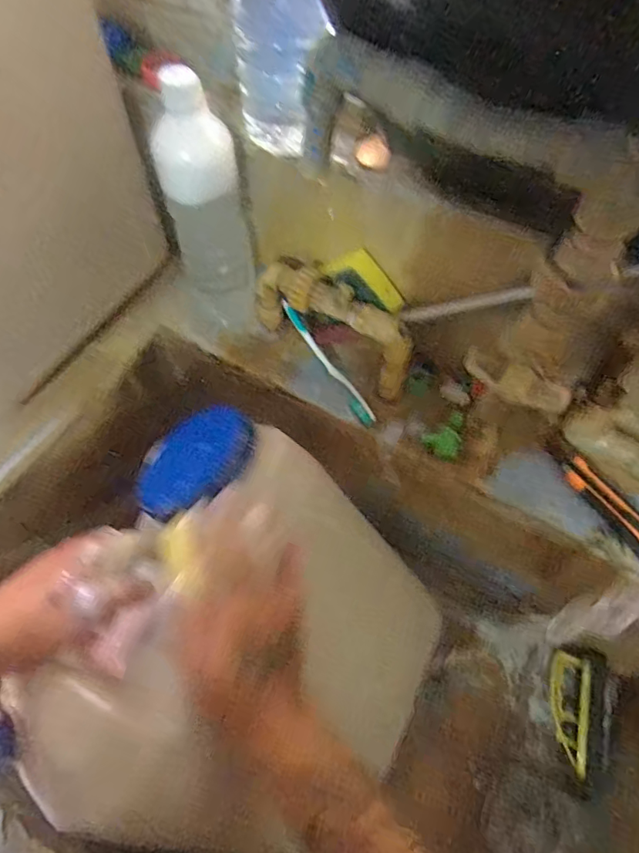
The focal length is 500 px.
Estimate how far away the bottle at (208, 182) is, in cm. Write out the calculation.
Opposite edges: (169, 63), (236, 332)
Actual size parallel to the image plane ≈ 30.4 cm
Size in pixels = √((236 − 169)² + (332 − 63)²) = 277 px
Distance = focal length × actual size / size in pixels = 500 × 30.4 / 277 = 54.9 cm
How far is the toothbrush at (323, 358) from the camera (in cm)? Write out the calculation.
Opposite edges: (286, 301), (371, 425)
Actual size parallel to the image plane ≈ 17.6 cm
Size in pixels = √((371 − 286)² + (425 − 301)²) = 150 px
Distance = focal length × actual size / size in pixels = 500 × 17.6 / 150 = 58.7 cm
